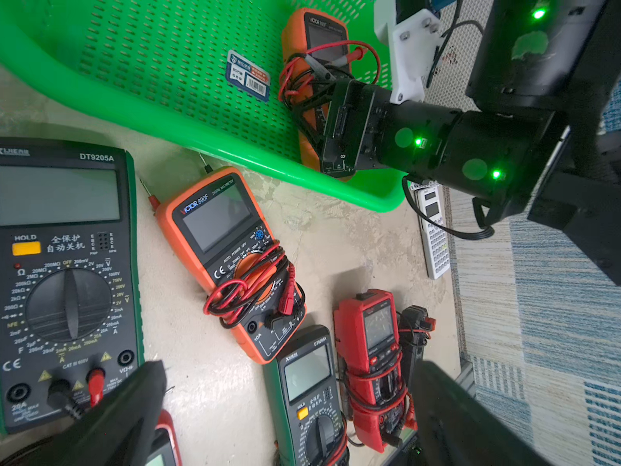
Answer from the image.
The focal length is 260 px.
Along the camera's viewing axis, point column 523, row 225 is 22.6 inches out.
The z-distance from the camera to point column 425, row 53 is 9.0 inches.
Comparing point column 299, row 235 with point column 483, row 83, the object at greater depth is point column 299, row 235.
